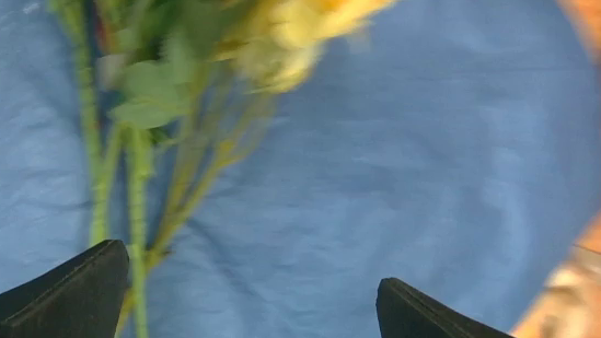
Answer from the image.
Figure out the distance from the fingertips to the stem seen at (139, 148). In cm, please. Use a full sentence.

The Euclidean distance from the gripper fingertips to the stem seen at (139, 148) is 10.9 centimetres.

